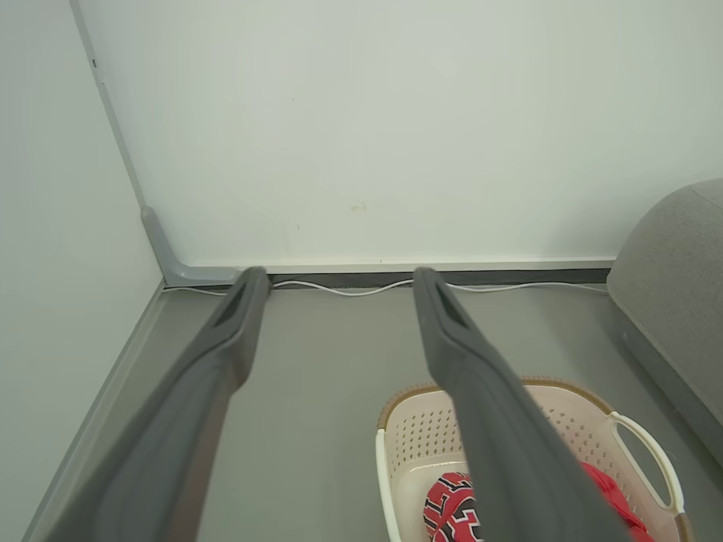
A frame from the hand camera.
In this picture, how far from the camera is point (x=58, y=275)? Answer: It's 40.1 centimeters away.
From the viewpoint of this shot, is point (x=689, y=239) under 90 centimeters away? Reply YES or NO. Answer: YES
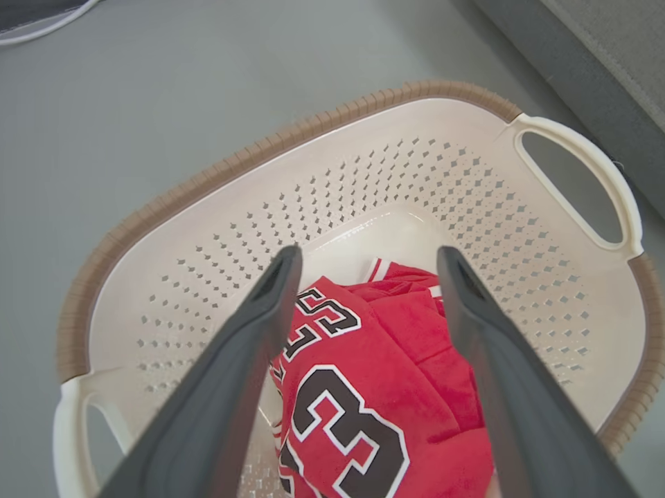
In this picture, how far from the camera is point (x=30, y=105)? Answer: It's 29.4 centimeters away.
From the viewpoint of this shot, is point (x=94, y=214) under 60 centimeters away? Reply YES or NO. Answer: YES
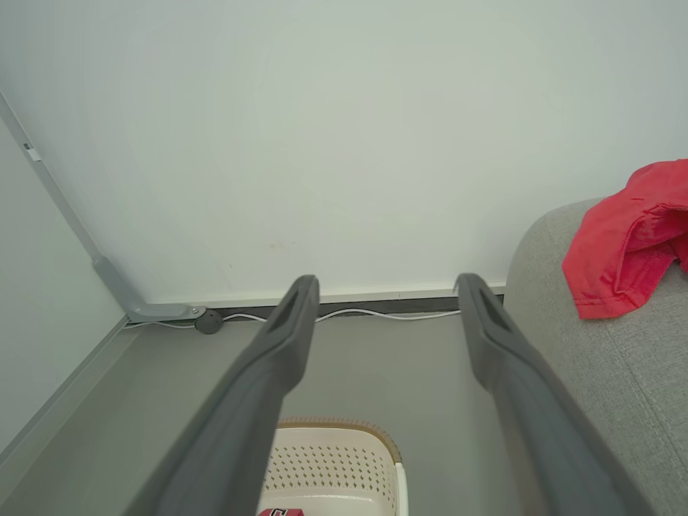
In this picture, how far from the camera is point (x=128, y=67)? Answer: It's 57.0 centimeters away.
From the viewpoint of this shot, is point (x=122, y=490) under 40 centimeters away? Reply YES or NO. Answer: NO
